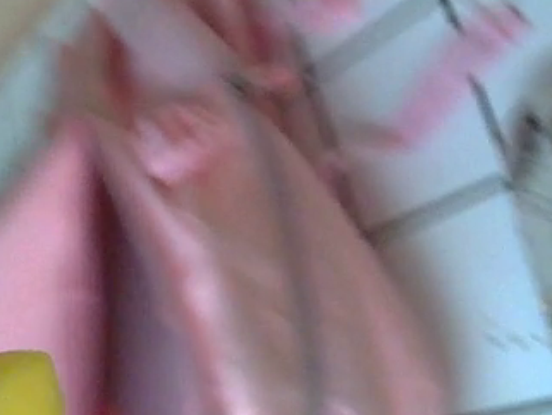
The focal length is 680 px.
The bag near column 238, row 298 sits 11.8 inches from the camera.
The camera depth at the spot at column 430, row 30 is 13.0 inches.
Between the spot at column 40, row 395 and the spot at column 40, row 181, the more distant from the lens is the spot at column 40, row 181.
The distance from the camera to the spot at column 40, row 99 exceeds that to the spot at column 251, row 307 by 14.3 inches.
